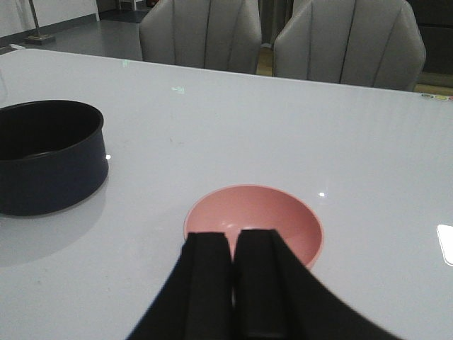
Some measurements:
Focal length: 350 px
Along the direction of approach, how far does the bowl at x=231, y=209 lie ahead of the tips in centimetres? Digits only. 25.1
